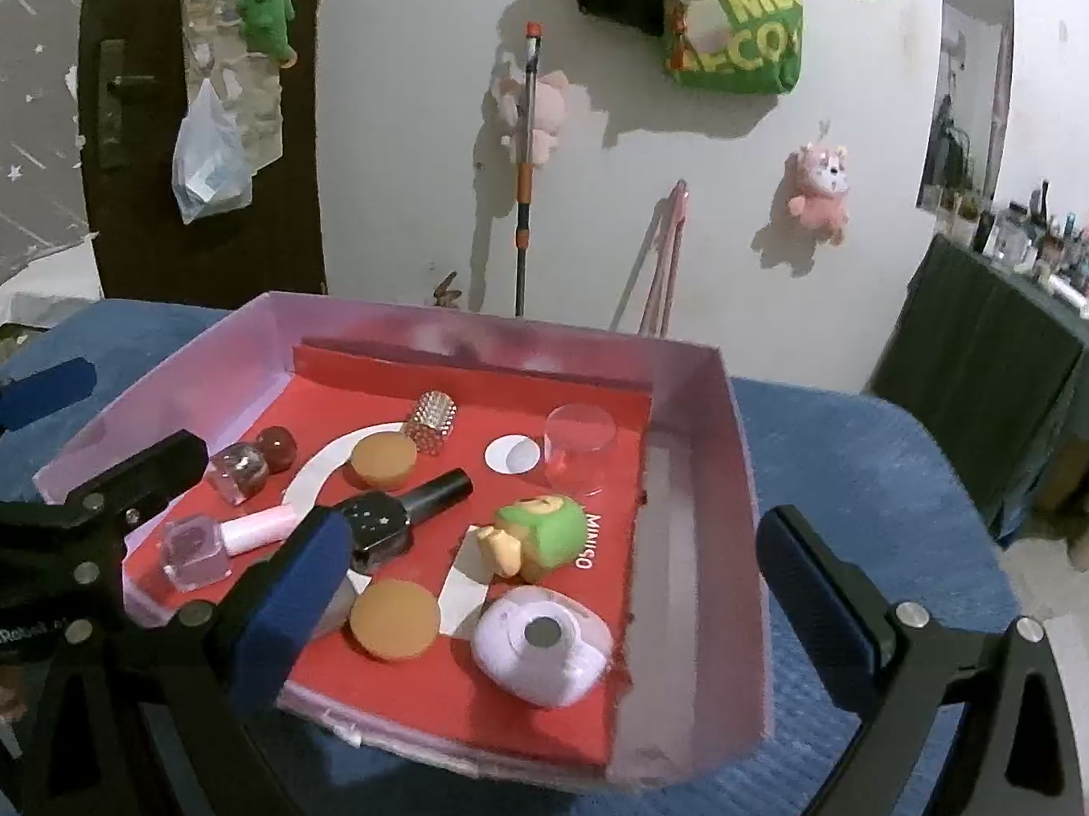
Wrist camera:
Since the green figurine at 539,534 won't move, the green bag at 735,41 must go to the left in the image to meet it.
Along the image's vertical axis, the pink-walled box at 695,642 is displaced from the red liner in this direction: down.
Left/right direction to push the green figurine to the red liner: left.
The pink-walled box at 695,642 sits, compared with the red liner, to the right in the photo.
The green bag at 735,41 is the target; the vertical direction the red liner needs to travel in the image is up.
